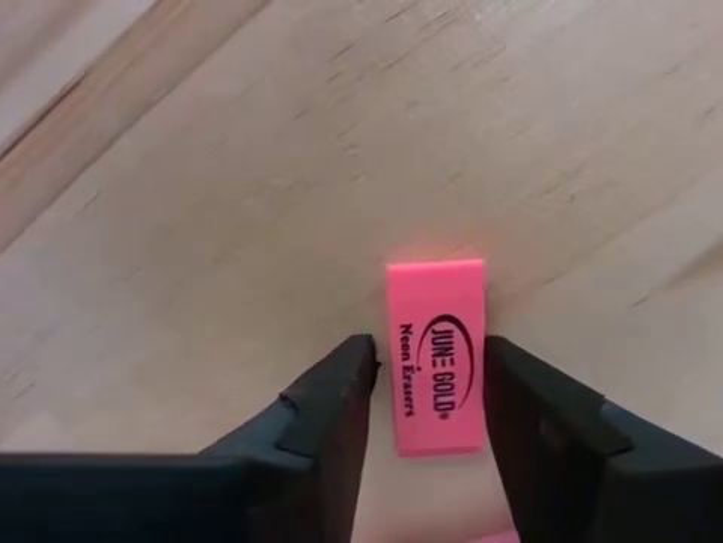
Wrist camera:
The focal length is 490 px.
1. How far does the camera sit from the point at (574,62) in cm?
9.0 cm
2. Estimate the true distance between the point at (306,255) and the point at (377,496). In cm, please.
6.6 cm
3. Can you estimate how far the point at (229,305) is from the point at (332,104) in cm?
4.6 cm
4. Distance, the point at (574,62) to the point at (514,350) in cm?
5.6 cm
